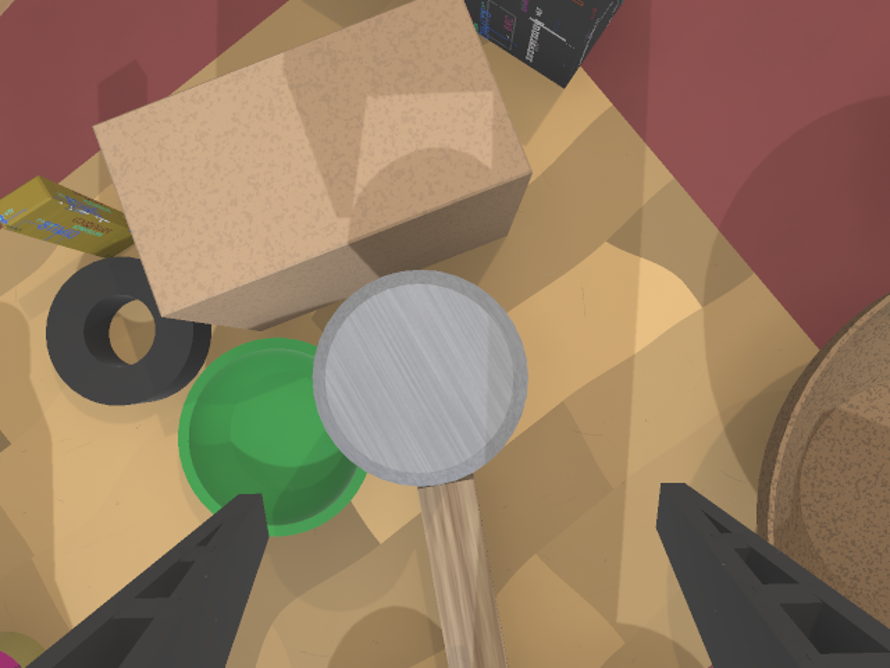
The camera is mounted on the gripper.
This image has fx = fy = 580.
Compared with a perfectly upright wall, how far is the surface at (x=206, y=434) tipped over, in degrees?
Approx. 28°.

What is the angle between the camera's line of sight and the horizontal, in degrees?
Approx. 87°.

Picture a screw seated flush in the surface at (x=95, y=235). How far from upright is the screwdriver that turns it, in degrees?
Approx. 90°.

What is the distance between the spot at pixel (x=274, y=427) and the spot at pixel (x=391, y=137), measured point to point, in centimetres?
Approx. 14.8 cm.

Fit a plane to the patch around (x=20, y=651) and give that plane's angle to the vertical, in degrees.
Approx. 0°.

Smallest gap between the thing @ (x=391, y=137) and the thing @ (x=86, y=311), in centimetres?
Approx. 2.0 cm.

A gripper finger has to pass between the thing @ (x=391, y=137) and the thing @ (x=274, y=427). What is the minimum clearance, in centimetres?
Approx. 0.6 cm.

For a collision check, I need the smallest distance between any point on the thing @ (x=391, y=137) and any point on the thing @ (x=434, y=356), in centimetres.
Approx. 2.0 cm.

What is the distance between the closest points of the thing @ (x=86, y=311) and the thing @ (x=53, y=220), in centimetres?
Approx. 0.6 cm.

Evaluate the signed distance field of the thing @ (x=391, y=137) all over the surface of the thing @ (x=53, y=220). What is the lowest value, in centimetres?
Approx. 3.5 cm.

